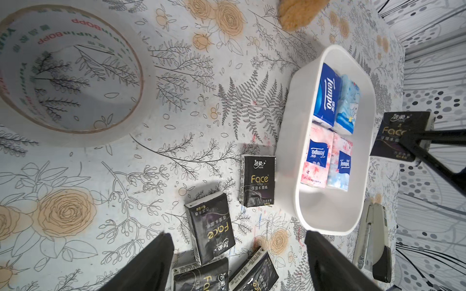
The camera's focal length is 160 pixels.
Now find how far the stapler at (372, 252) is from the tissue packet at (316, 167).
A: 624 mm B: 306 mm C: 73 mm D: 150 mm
B: 306 mm

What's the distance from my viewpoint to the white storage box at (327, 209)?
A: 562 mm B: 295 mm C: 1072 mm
B: 295 mm

